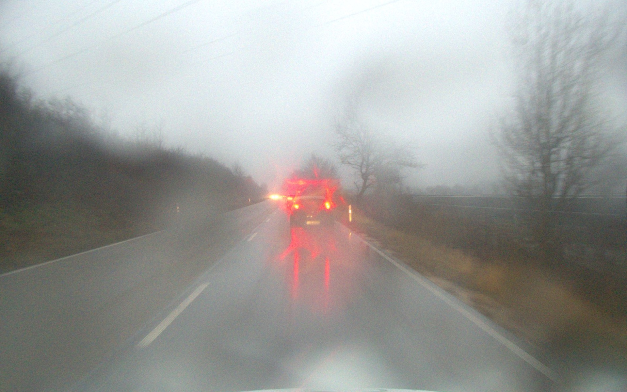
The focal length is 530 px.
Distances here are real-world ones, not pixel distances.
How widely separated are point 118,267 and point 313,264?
8551 millimetres

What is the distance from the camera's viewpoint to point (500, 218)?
20.5 meters

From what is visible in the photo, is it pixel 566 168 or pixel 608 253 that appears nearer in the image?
pixel 608 253

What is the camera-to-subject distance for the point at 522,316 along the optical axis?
6.80 meters

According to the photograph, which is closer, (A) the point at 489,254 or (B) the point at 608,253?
(B) the point at 608,253

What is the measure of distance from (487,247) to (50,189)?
1788cm

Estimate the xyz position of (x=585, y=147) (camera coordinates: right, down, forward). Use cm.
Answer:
(743, -121, 1471)

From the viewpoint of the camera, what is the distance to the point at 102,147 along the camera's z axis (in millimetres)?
29037

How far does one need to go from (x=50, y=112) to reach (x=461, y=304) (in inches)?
876

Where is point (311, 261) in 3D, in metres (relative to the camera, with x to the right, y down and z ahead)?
(-0.27, 2.32, 18.58)

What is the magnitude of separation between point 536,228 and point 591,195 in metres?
2.13

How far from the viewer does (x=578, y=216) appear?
46.7ft

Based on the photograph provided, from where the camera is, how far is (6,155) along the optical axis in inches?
752

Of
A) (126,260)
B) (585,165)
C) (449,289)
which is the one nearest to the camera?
(449,289)

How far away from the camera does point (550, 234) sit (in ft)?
50.3

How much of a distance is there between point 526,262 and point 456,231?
645 centimetres

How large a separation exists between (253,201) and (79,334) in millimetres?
73224

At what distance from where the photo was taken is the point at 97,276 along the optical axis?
10.2 m

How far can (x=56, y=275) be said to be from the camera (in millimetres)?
9918

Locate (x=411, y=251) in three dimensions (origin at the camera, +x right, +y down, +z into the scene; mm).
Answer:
(2497, 1478, 14087)

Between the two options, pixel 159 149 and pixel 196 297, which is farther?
pixel 159 149

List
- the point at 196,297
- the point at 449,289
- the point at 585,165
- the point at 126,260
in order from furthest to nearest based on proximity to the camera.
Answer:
the point at 585,165 → the point at 126,260 → the point at 449,289 → the point at 196,297

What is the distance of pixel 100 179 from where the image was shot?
2848 cm
